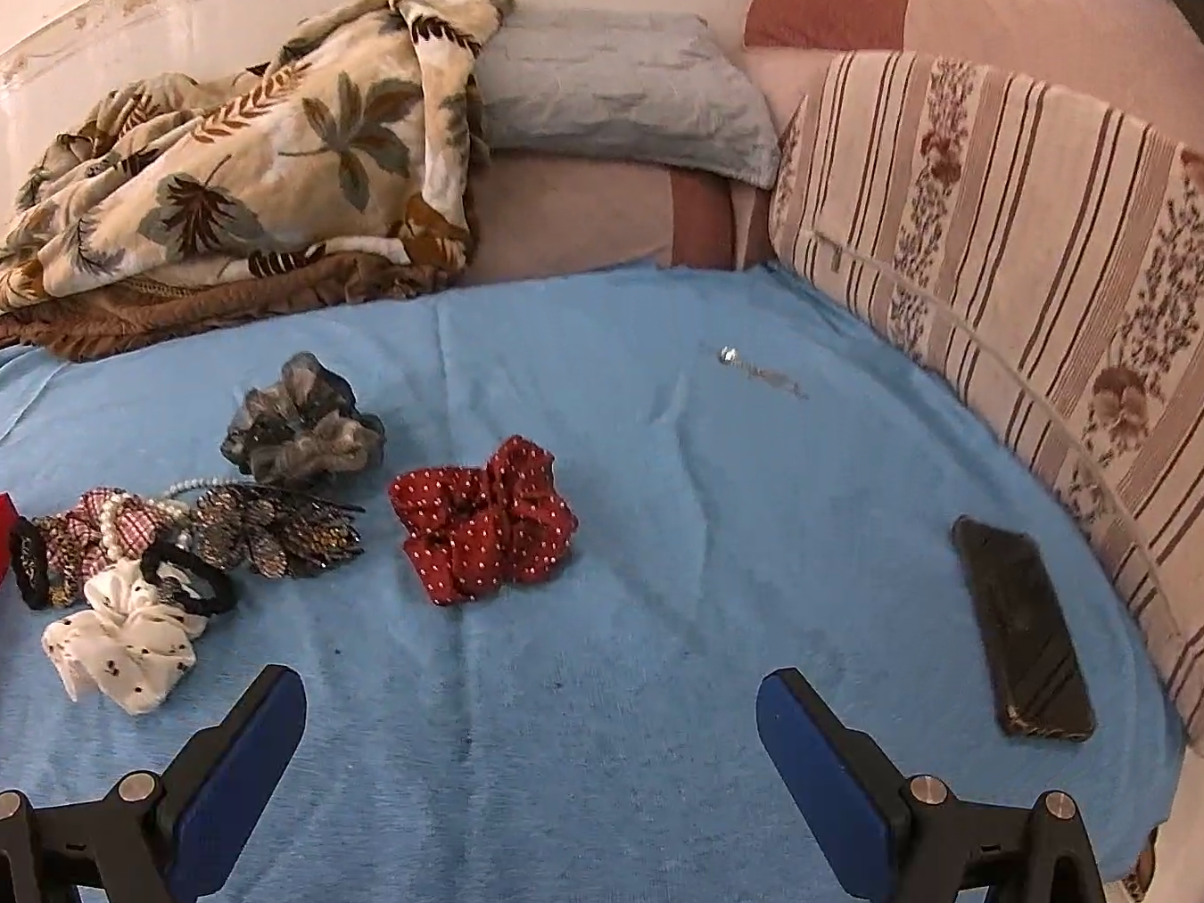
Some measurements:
Where would you grab the striped cushion at (944, 187), its right or left side, to pull it out toward the nearest side edge of the image? Right
Which sits closer to the frame's left border: the red scrunchie at (493, 525) or the white scrunchie at (131, 650)? The white scrunchie
One statement says the striped cushion at (944, 187) is right of the image centre; another says it is left. Which should be accepted, the first or the second? The first
If the image is given a quarter turn clockwise, would the red scrunchie at (493, 525) end up below or above the white scrunchie at (131, 650)? Below
